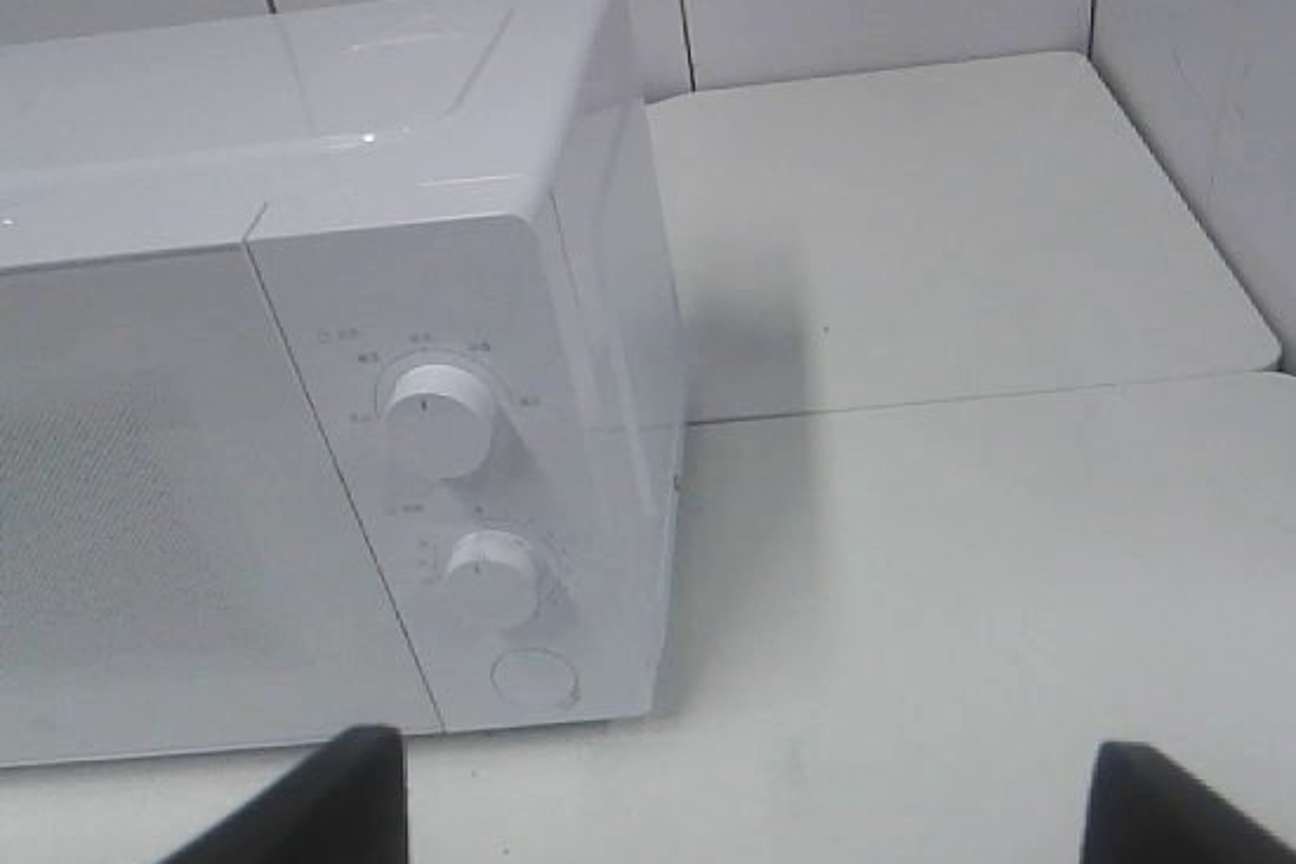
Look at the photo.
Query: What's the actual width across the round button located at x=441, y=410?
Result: 35 millimeters wide.
